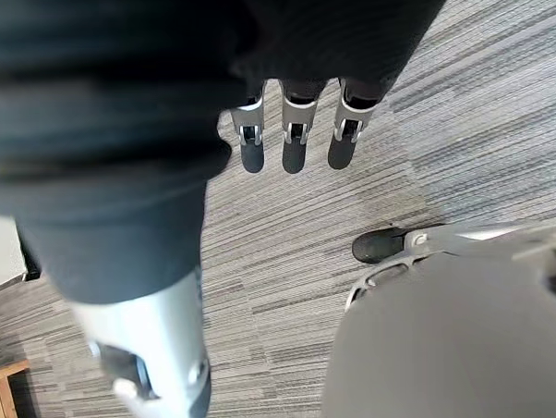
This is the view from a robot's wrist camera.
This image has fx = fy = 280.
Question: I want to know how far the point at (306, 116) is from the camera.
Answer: About 15.2 centimeters from the camera.

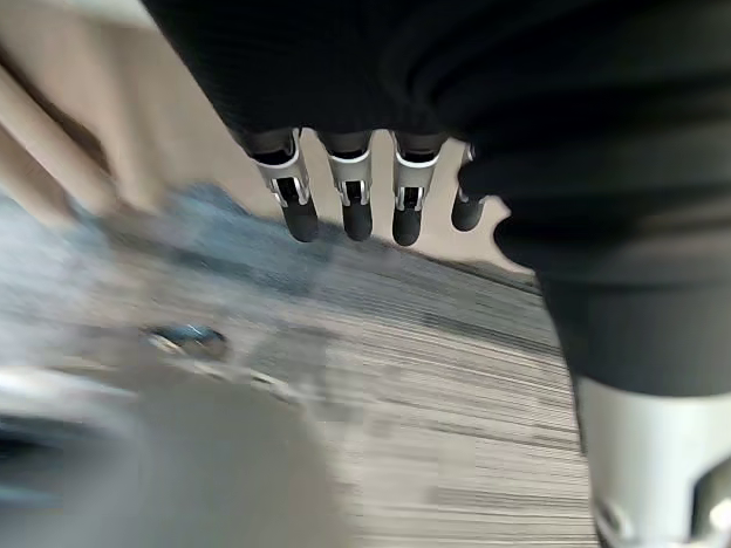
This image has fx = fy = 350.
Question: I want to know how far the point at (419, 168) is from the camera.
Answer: About 13.7 centimeters from the camera.

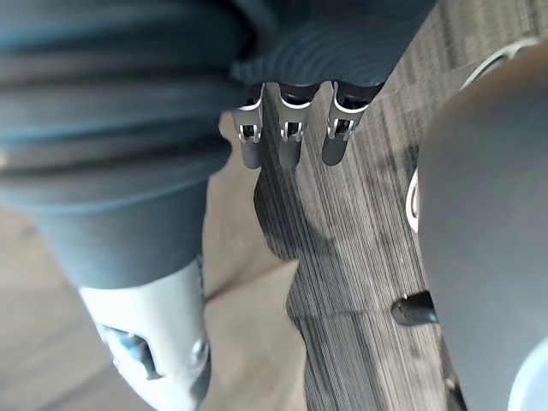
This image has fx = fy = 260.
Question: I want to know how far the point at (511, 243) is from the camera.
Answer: About 9.6 centimeters from the camera.

